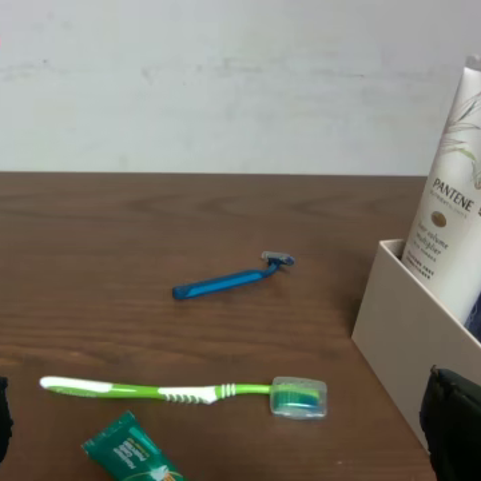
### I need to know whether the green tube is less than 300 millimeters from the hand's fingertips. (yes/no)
yes

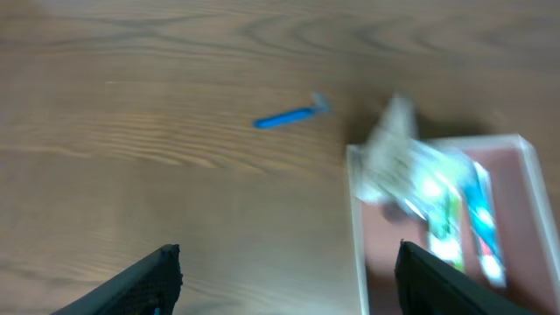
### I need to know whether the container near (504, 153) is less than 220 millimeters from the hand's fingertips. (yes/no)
no

